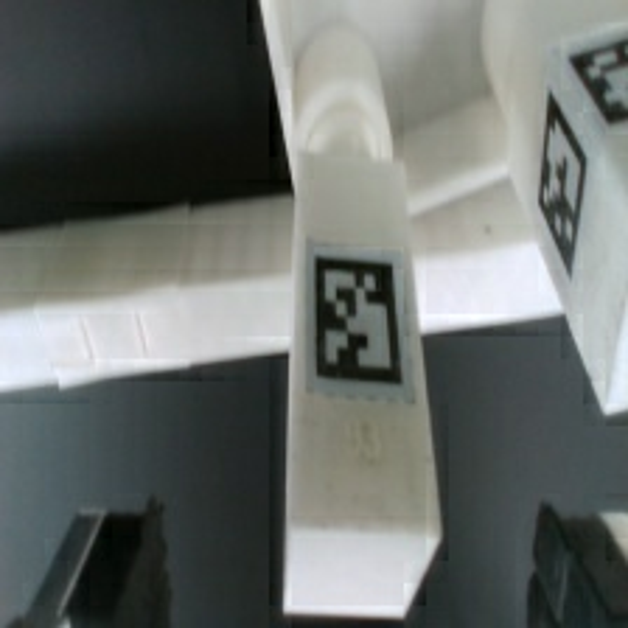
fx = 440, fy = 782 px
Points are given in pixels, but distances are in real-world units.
Straight-line distance, the spot at pixel (262, 267) to the spot at pixel (214, 534): 132 mm.
The depth at the spot at pixel (214, 534) is 256 mm.
The camera sees the spot at pixel (598, 421) at a depth of 239 mm.
